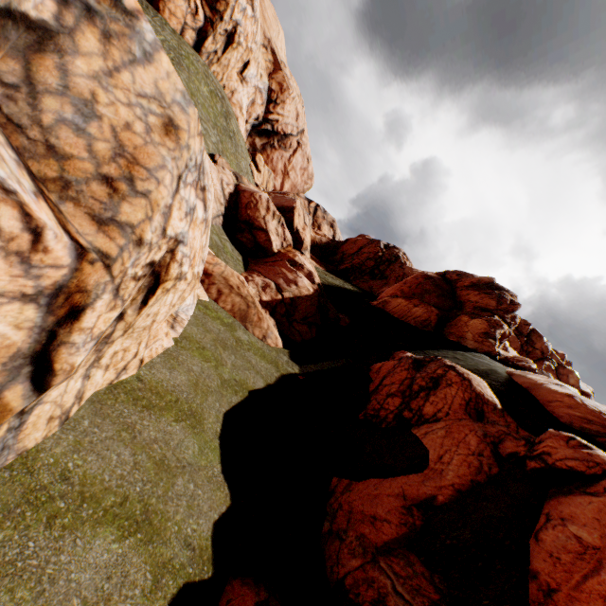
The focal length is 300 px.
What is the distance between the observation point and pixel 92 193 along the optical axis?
476 cm

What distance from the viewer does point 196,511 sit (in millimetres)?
7430

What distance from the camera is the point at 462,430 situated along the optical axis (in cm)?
1154

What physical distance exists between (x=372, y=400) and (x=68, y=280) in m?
12.9

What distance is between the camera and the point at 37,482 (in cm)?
553

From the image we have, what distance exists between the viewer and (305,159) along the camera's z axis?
73.3 m

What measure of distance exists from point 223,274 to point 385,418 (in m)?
10.5

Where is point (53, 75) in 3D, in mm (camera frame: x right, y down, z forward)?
(-3574, -3262, 4340)

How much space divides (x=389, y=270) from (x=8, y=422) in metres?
47.9

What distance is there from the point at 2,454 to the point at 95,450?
1.69m

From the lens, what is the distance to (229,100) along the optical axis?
49.6 metres

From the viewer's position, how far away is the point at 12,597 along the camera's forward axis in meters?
4.46

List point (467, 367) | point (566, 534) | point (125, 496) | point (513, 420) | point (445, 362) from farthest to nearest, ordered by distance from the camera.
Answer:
point (467, 367)
point (445, 362)
point (513, 420)
point (566, 534)
point (125, 496)

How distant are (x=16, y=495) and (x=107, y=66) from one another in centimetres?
733

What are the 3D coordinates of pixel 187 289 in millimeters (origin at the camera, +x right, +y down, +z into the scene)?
(-3403, -403, 8891)

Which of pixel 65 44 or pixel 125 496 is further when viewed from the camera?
pixel 125 496

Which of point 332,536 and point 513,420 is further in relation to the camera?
point 513,420

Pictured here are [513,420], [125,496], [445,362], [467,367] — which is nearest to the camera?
[125,496]

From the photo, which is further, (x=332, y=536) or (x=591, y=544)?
(x=332, y=536)

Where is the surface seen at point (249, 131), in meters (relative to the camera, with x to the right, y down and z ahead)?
(-10.60, -34.05, 60.03)

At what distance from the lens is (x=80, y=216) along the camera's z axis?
15.2 feet

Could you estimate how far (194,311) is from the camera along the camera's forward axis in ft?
43.7

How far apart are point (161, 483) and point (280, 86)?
68.3 m
